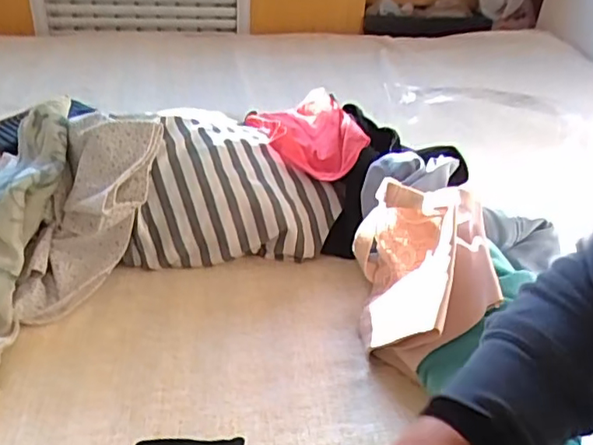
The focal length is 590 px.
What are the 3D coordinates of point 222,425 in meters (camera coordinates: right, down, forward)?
(-0.073, 0.202, 0.589)

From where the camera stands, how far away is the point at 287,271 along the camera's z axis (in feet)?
2.603

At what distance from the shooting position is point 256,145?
31.19 inches

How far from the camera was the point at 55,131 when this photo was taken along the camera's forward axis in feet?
2.254

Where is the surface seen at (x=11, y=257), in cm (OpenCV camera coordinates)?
(-30.9, 3.8, 64.2)

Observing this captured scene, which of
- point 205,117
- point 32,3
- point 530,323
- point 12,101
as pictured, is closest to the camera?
point 530,323

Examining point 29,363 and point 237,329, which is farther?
point 237,329

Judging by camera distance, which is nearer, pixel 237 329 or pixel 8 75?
pixel 237 329

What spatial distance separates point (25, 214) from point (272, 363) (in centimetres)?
32.3

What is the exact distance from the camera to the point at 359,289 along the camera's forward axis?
2.478 ft

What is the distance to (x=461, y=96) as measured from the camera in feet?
3.149

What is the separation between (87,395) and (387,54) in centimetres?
93.3

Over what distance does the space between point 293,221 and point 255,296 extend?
0.112 m

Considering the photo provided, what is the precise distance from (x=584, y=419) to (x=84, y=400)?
1.500 feet

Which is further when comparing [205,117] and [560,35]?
[560,35]

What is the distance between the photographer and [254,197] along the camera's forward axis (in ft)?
2.522

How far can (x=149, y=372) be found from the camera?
0.627m

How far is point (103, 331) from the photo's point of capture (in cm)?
66.6

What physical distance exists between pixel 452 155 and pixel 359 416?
360 mm

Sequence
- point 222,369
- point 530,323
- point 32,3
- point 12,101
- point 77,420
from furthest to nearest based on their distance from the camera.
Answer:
point 32,3
point 12,101
point 222,369
point 77,420
point 530,323

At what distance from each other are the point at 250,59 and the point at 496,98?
519 mm

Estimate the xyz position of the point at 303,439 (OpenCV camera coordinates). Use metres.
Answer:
(0.007, 0.214, 0.585)

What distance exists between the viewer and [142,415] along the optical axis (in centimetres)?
59.0
